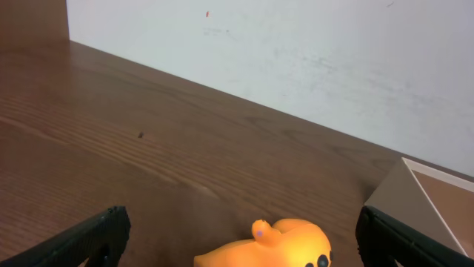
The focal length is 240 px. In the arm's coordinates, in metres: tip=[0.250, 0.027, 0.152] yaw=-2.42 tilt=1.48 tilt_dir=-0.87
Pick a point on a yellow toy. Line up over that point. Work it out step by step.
Yellow toy: pixel (289, 245)
Where the gripper would land: below the picture
Error right in the picture ≈ 0.074 m
Error up in the picture ≈ 0.065 m
Picture right, in the arm's axes = (cos(yaw), sin(yaw)) = (cos(-2.42), sin(-2.42)) = (-0.751, -0.661)
Picture up, in the arm's axes = (-sin(yaw), cos(yaw)) = (0.661, -0.751)
Move = error right · picture right + error up · picture up = 0.074 · (-0.751, -0.661) + 0.065 · (0.661, -0.751) = (-0.013, -0.098) m
New position = tip + move = (0.250, 0.027) + (-0.013, -0.098) = (0.237, -0.071) m
Length of the move = √((-0.013)² + (-0.098)²) = 0.099 m
Lined up to begin with (within 0.02 m)? 0.099 ≥ 0.02, so no
